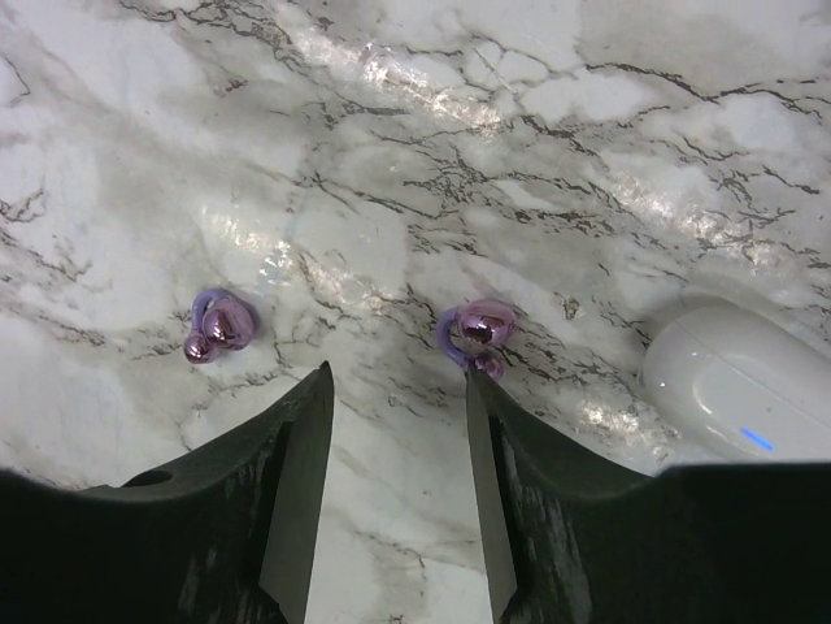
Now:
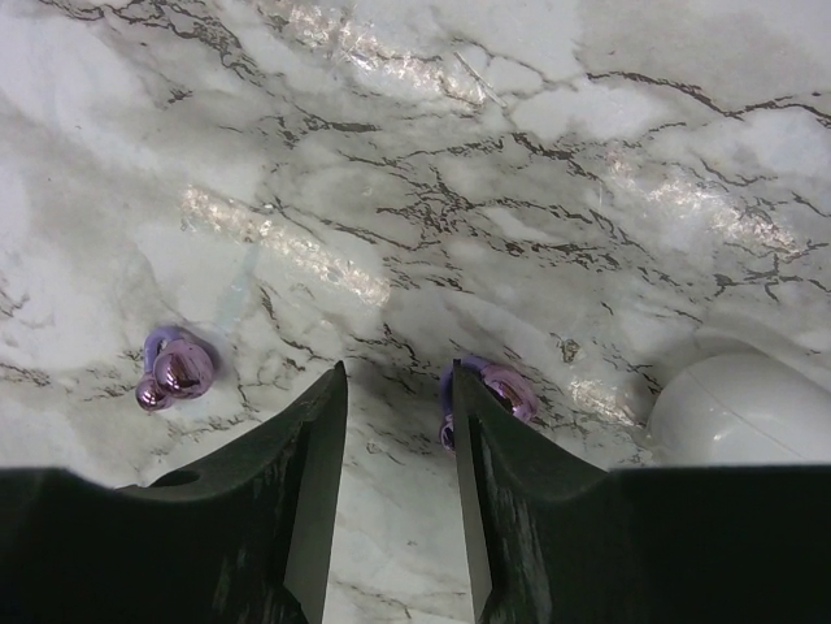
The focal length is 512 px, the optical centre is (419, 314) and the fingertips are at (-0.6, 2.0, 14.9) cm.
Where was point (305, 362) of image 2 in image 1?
[336, 320]
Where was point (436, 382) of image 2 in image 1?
[452, 338]
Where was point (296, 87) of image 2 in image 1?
[337, 77]
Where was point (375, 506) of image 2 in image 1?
[395, 456]
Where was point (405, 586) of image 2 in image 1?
[420, 536]
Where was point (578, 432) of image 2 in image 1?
[579, 384]
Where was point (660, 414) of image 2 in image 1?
[651, 364]
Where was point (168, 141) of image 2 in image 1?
[224, 124]
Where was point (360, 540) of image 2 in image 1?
[379, 490]
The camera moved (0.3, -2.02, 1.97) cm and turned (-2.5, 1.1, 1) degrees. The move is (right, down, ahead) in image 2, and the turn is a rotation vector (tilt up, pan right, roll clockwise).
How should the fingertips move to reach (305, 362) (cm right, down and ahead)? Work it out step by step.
Same point in image 1: (336, 320)
Lens distortion: small
With the camera's turn undone = (336, 320) rotated by (2.5, -1.1, -1) degrees = (326, 299)
Disparity in y = 299 - 362 = -63 px
Pixels from centre = 299 - 314 = -15 px
Depth = (focal length * move down - pixels from centre * move ahead) / disparity = (512 * (-2.02) - (-15) * 1.97) / (-63) = (-1034.24 - (-29.55)) / (-63) = -1004.69 / (-63) = 15.9 cm
Right of the camera = (x - centre x) * depth / focal length = (305 - 419) * 15.9 / 512 = -3.5 cm
Down from the camera = (y - centre y) * depth / focal length = (362 - 314) * 15.9 / 512 = 1.5 cm
From the fingertips = (right, down, depth) - fingertips = (-3.5, 1.5, 15.9) - (-0.6, 2.0, 14.9) = (-2.9, -0.5, 1.0) cm
Would the fingertips close on that exact spot? maybe
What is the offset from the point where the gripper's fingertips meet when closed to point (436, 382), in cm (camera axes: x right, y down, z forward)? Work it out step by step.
Same point in image 1: (452, 338)
Lens distortion: small
With the camera's turn undone = (452, 338) rotated by (2.5, -1.1, -1) degrees = (442, 315)
Disparity in y = 315 - 382 = -67 px
Pixels from centre = 315 - 314 = 1 px
Depth = (focal length * move down - pixels from centre * move ahead) / disparity = (512 * (-2.02) - 1 * 1.97) / (-67) = (-1034.24 - 1.97) / (-67) = -1036.21 / (-67) = 15.5 cm
Right of the camera = (x - centre x) * depth / focal length = (436 - 419) * 15.5 / 512 = 0.5 cm
Down from the camera = (y - centre y) * depth / focal length = (382 - 314) * 15.5 / 512 = 2.1 cm
From the fingertips = (right, down, depth) - fingertips = (0.5, 2.1, 15.5) - (-0.6, 2.0, 14.9) = (1.1, 0.1, 0.6) cm
Would the fingertips close on that exact spot? yes
